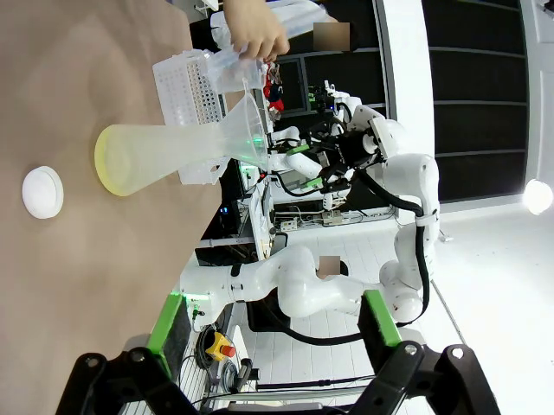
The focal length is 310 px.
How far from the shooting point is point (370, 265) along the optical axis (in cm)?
389.8

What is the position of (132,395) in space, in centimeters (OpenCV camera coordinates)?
(-5.0, 6.4, 8.8)

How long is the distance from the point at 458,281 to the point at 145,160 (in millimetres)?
3818

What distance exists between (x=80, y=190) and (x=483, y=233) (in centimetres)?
492.2

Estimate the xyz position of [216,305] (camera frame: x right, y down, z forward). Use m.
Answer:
(-0.173, 0.271, 0.876)

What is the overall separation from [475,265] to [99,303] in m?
4.187

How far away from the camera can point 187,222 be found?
0.669m

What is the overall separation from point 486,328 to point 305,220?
3209 millimetres

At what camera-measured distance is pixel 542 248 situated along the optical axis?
3.312 metres

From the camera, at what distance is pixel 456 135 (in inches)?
162.29

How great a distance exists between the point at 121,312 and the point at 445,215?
5120mm

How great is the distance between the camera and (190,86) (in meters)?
0.559

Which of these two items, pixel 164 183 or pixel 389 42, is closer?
pixel 164 183

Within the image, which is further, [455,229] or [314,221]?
[314,221]

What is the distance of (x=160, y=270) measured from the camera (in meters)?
0.519

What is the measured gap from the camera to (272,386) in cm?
141.3

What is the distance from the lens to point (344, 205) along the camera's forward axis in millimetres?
4864

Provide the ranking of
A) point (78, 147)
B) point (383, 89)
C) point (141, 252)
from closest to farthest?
point (78, 147)
point (141, 252)
point (383, 89)

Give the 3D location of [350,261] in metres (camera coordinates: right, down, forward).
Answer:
(0.982, 0.650, 4.058)

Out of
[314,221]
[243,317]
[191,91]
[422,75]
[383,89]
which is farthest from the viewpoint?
[314,221]

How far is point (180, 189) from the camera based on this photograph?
0.649 metres

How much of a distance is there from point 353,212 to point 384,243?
0.819 m

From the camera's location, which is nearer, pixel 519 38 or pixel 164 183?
pixel 164 183
